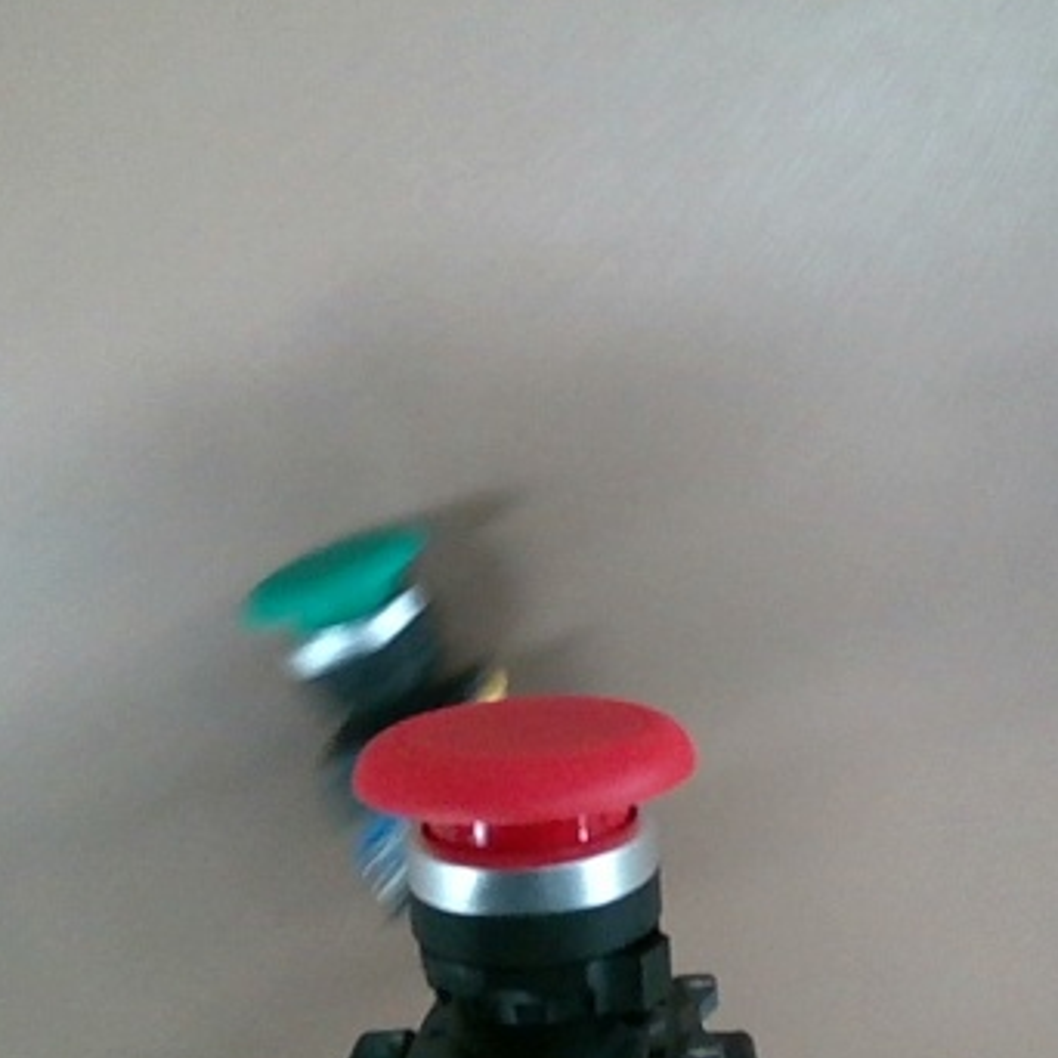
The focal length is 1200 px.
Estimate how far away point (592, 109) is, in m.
0.246
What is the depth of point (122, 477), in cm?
27.2
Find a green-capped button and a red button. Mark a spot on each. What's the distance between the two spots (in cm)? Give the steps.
Green-capped button: at (338, 583), depth ≈ 25.2 cm
Red button: at (539, 778), depth ≈ 13.9 cm
Gap in the image plane ≈ 5.9 cm
Depth gap = 25.2 - 13.9 = 11.3 cm
Straight-line distance = √(gap in the image plane² + depth gap²) = √(5.9² + 11.3²) = 12.7 cm
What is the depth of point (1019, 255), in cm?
25.3
